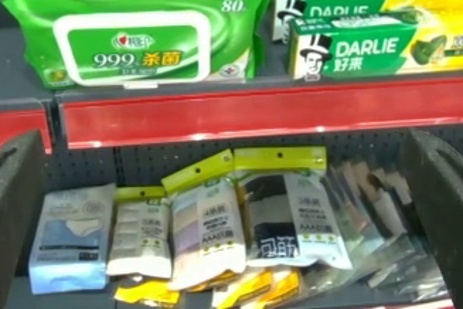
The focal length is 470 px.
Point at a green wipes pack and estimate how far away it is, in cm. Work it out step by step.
Pixel: (139, 19)
Edges: (21, 23), (264, 10)
Size in the image = √((264 − 21)² + (23 − 10)²) = 243 px
Actual size ≈ 17.7 cm
Depth = focal length × actual size / size in the image = 470 × 17.7 / 243 = 34.2 cm
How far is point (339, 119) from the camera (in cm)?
41.1
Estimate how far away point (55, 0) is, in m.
0.329
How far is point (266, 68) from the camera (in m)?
0.414
